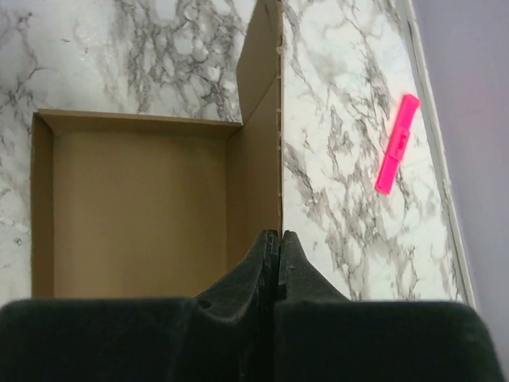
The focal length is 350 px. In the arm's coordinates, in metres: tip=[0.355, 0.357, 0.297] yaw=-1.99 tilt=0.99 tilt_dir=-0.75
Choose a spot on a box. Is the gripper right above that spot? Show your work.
Box: pixel (154, 200)
Where the gripper would land: (183, 219)
Gap right in the image ≈ -0.030 m
Gap up in the image ≈ 0.021 m
Image right, in the arm's axes = (cos(yaw), sin(yaw)) = (cos(-1.99), sin(-1.99)) = (-0.407, -0.913)
Image up, in the arm's axes = (-sin(yaw), cos(yaw)) = (0.913, -0.407)
Move = gap right · image right + gap up · image up = -0.030 · (-0.407, -0.913) + 0.021 · (0.913, -0.407) = (0.031, 0.019) m
Target = tip + move = (0.355, 0.357) + (0.031, 0.019) = (0.386, 0.376) m
Distance to move = √(0.031² + 0.019²) = 0.036 m
Lined up (within 0.02 m)? 0.036 ≥ 0.02, so no
